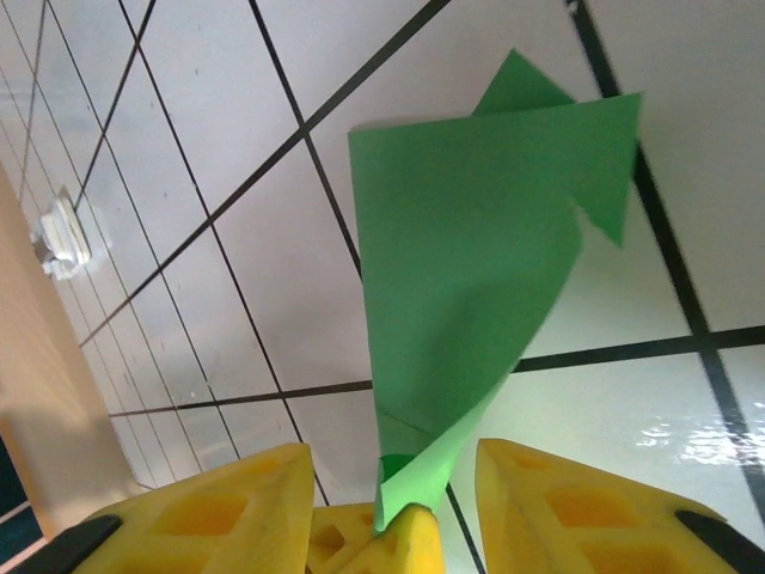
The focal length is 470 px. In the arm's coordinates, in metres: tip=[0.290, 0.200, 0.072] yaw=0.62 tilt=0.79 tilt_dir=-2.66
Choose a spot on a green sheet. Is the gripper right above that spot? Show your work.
Green sheet: pixel (469, 200)
Where the gripper would land: (542, 357)
Gap right in the picture ~ -0.026 m
Gap up in the picture ~ 0.042 m
Picture right, in the arm's axes = (cos(yaw), sin(yaw)) = (cos(0.62), sin(0.62)) = (0.814, 0.581)
Picture up, in the arm's axes = (-sin(yaw), cos(yaw)) = (-0.581, 0.814)
Move = gap right * picture right + gap up * picture up = -0.026 * (0.814, 0.581) + 0.042 * (-0.581, 0.814) = (-0.046, 0.019) m
New position = tip + move = (0.290, 0.200) + (-0.046, 0.019) = (0.244, 0.219) m
Distance to move = sqrt((-0.046)**2 + 0.019**2) = 0.050 m
Lined up (within 0.02 m)? 0.050 >= 0.02, so no
